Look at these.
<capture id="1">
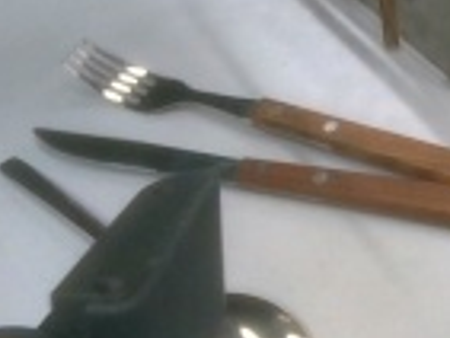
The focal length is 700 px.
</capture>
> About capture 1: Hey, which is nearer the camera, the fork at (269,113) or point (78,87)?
the fork at (269,113)
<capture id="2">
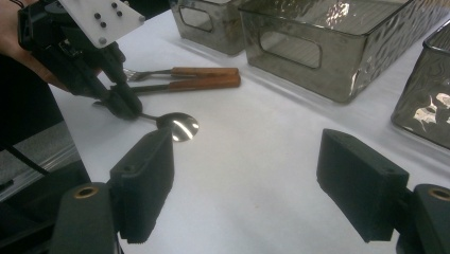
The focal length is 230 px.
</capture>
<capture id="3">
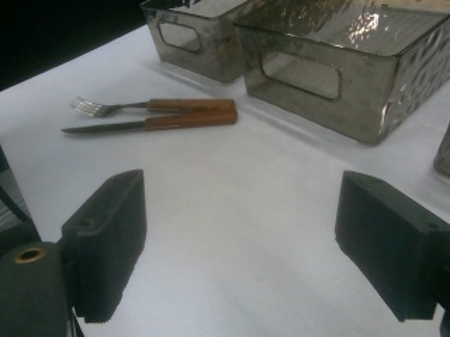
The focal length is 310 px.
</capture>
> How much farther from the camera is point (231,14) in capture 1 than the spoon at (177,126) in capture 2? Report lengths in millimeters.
110 mm
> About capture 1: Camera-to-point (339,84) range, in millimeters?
about 321 mm
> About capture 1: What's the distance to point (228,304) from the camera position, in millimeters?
about 260 mm
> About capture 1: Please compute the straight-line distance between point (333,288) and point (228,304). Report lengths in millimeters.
about 39 mm
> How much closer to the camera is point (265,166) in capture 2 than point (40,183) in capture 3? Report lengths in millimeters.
84 mm
